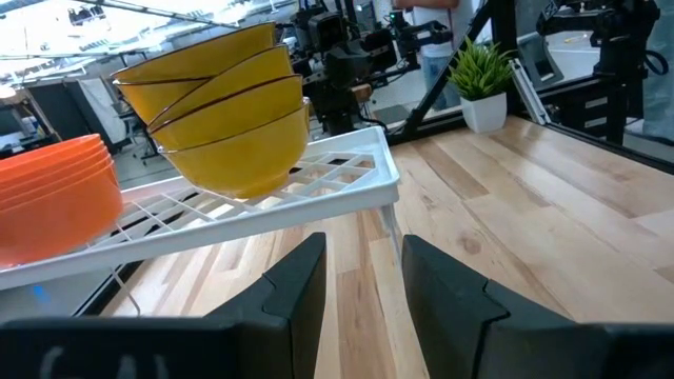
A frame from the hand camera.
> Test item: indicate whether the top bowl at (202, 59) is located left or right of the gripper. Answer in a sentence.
To grasp the top bowl at (202, 59), the jaws have to slide left.
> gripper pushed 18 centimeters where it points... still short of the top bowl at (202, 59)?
No.
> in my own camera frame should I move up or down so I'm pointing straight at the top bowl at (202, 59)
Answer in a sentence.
Aiming the end effector at the top bowl at (202, 59) requires, in the camera image, a move up.
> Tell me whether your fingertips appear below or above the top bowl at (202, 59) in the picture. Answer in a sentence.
In the picture, the fingertips are below the top bowl at (202, 59).
